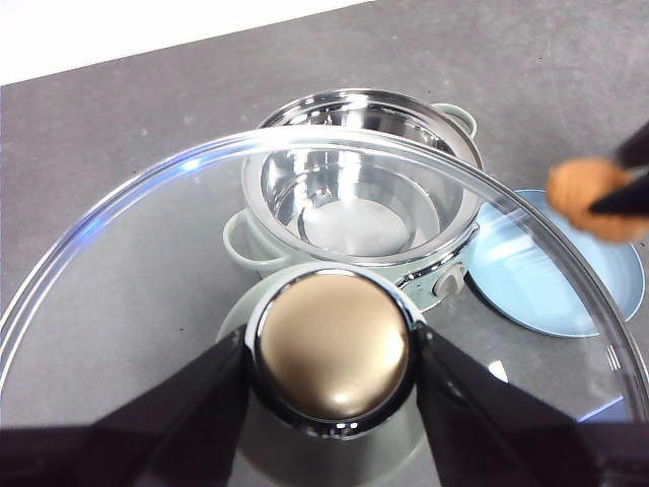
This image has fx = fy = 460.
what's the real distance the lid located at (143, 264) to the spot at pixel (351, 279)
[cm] roughly 47.7cm
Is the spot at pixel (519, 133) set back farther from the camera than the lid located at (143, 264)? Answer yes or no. yes
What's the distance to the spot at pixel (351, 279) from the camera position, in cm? roughly 11.9cm
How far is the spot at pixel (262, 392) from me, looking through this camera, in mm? roughly 109mm
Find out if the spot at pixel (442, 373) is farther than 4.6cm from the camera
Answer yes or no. yes
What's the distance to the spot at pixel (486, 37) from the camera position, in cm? roughly 82.2cm
